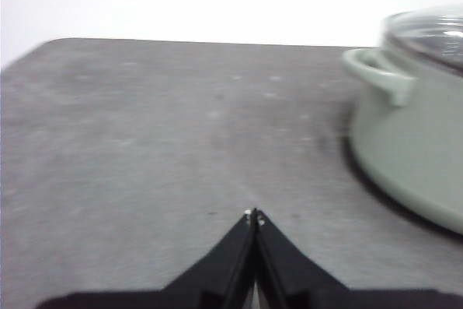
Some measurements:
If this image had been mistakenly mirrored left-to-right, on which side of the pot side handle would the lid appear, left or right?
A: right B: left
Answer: B
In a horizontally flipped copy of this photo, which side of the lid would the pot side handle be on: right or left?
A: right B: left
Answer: A
